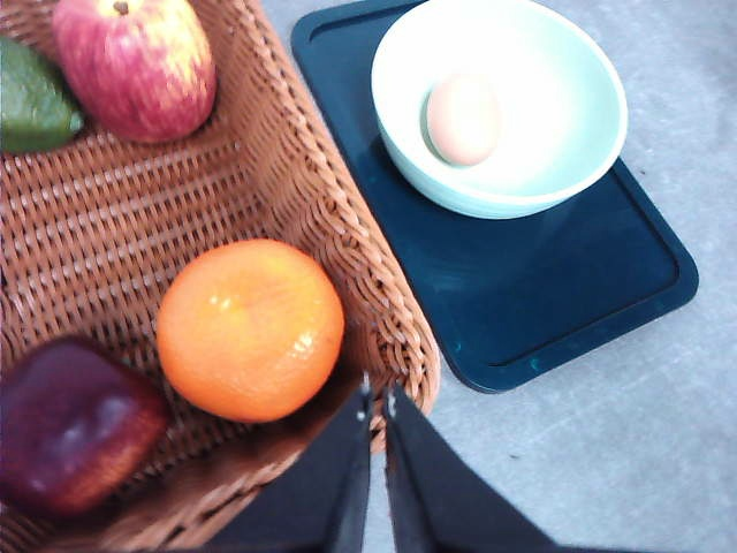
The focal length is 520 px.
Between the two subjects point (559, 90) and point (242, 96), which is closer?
point (242, 96)

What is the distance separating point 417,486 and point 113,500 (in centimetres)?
18.9

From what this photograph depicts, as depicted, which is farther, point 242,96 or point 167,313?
point 242,96

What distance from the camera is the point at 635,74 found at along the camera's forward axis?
0.383 metres

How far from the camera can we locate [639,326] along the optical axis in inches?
11.79

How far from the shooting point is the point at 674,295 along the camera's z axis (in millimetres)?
309

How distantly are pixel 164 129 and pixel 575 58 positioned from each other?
236 millimetres

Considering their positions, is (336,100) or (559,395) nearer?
(559,395)

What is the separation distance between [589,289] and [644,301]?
1.28 inches

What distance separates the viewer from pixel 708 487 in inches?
10.77

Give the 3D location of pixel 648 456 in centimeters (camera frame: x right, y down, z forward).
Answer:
(13.9, 9.5, 27.6)

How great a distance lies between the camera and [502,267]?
0.305 m

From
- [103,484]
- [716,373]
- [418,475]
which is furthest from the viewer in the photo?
[716,373]

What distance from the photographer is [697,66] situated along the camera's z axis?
1.292 ft

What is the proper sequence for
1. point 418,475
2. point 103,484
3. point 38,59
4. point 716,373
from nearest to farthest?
point 418,475 → point 103,484 → point 38,59 → point 716,373

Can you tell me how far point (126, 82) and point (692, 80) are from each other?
37.9cm

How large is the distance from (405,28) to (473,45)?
0.053 metres

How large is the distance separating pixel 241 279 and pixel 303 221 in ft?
0.198

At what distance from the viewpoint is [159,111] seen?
256 mm

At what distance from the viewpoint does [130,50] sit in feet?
0.773

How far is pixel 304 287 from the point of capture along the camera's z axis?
21.3cm

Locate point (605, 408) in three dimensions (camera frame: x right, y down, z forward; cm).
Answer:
(12.0, 7.2, 28.4)

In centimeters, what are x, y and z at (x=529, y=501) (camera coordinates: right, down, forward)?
(7.2, 11.2, 26.0)
